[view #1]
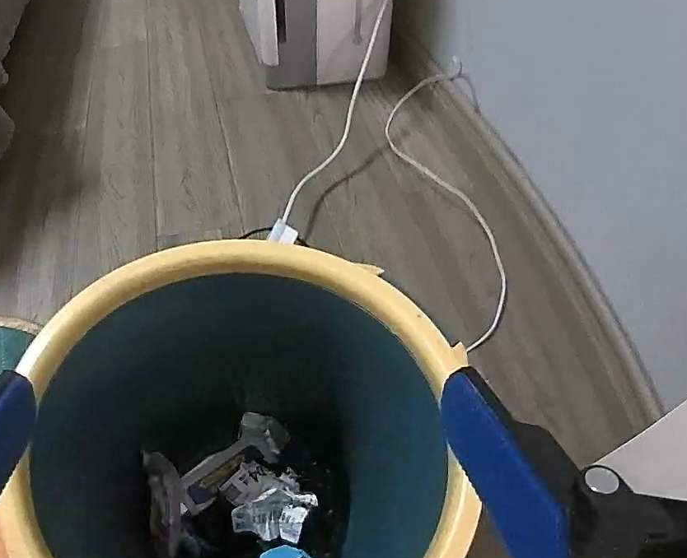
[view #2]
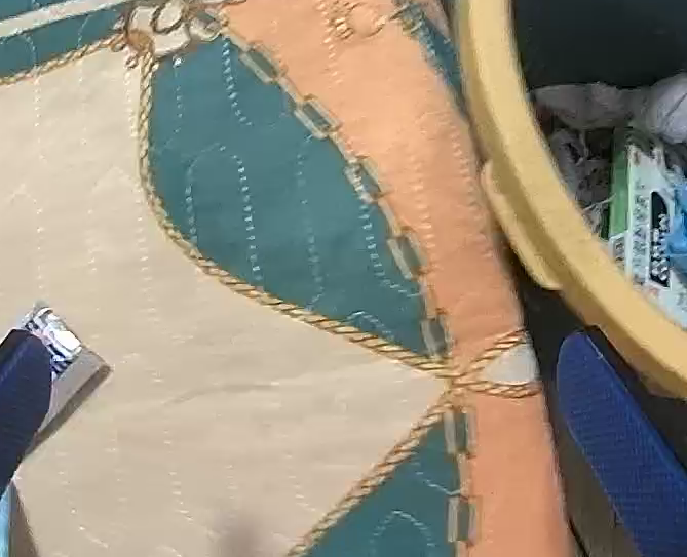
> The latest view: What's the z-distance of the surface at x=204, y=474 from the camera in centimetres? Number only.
19.1
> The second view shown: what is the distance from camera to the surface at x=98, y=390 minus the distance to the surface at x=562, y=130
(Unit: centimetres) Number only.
-24.0
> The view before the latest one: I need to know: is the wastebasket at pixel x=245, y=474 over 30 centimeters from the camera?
yep
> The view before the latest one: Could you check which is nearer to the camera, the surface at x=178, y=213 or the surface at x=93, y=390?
surface at x=93, y=390
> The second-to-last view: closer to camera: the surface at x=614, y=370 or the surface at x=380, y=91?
surface at x=614, y=370
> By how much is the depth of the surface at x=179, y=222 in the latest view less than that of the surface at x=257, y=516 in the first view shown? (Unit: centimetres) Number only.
18.4
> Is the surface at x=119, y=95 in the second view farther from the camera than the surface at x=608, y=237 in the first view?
nope
